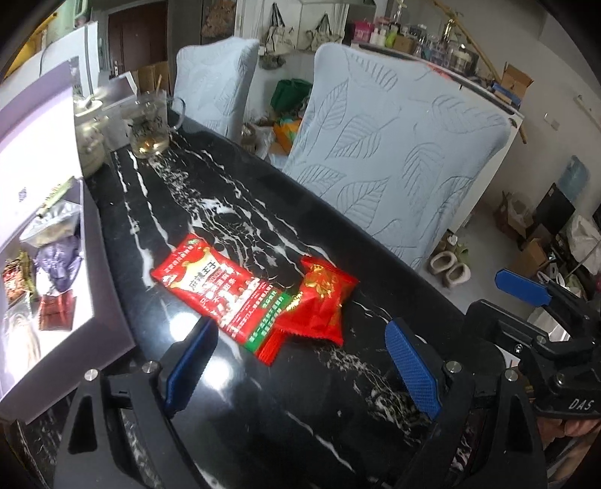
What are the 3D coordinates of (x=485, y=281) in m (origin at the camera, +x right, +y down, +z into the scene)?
(1.262, 0.183, 1.176)

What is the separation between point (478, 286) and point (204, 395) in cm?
158.7

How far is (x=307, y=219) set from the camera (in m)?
0.253

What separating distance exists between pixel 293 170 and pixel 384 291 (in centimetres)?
41.3

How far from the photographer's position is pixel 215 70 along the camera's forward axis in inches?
18.74

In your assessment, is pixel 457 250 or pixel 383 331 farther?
pixel 457 250

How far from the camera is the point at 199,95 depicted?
1.757ft

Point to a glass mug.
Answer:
(150,124)

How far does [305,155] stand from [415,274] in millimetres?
392

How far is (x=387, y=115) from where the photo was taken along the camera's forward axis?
38.1cm

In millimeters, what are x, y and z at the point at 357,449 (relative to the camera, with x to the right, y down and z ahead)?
(42, 141, 118)

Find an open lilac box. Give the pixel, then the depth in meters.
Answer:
(101, 271), 0.174 meters

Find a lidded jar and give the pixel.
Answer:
[88, 149]

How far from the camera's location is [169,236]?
8.54 inches

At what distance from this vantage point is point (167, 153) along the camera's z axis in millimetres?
322

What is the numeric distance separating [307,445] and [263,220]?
214 millimetres

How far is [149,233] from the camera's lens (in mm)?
216

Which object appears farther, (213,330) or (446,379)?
(213,330)

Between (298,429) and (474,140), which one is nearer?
(298,429)

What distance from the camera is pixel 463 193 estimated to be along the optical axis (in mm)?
343
